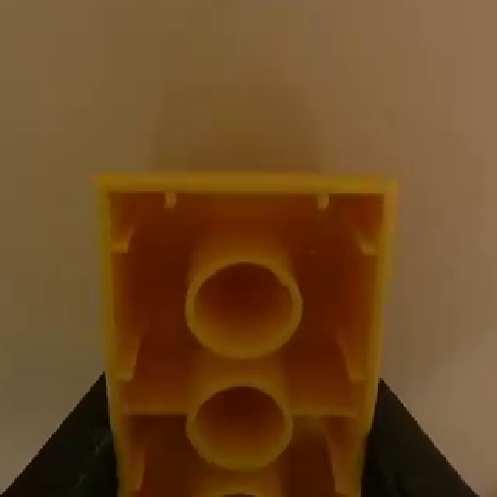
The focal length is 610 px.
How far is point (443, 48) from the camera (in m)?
0.079
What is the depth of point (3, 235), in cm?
8.7
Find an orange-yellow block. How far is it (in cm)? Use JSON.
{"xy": [247, 280], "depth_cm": 7.5}
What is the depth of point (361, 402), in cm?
7.0
